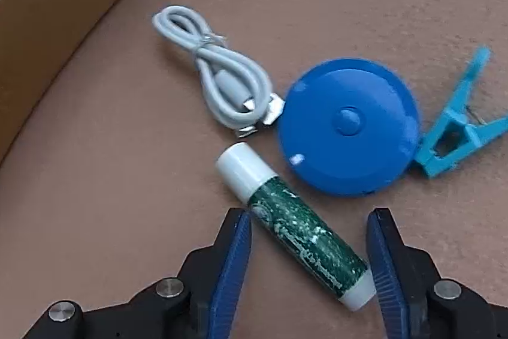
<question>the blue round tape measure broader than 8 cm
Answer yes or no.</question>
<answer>No</answer>
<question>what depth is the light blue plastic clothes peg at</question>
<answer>Roughly 12.0 cm</answer>
